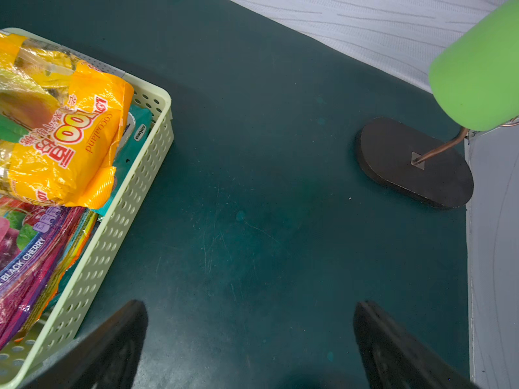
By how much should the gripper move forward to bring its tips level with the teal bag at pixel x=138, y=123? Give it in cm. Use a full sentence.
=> In the pointing direction, the distance still to close between the jaws and the teal bag at pixel x=138, y=123 is 22.6 centimeters.
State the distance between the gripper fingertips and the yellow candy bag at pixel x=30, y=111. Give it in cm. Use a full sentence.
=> Right now, the yellow candy bag at pixel x=30, y=111 is 26.3 centimeters from the gripper tips.
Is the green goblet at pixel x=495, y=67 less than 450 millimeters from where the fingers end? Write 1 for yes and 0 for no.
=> 1
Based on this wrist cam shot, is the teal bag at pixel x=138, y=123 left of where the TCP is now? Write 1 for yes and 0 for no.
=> 1
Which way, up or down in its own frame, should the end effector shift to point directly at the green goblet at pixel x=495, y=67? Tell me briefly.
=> Move up.
